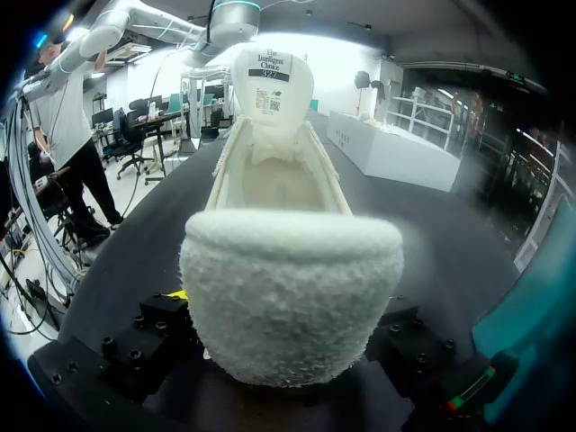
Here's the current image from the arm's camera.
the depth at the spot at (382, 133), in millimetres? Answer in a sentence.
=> The spot at (382, 133) appears at a camera distance of 301 mm.
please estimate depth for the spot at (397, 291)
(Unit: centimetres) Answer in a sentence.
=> The camera is separated from the spot at (397, 291) by 14.0 cm.
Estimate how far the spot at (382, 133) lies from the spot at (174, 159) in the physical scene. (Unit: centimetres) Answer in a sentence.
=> The vector from the spot at (174, 159) to the spot at (382, 133) has a length of 196.2 cm.
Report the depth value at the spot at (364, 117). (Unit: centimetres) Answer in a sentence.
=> The distance from the camera to the spot at (364, 117) is 54.3 cm.
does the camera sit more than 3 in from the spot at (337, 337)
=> Nope
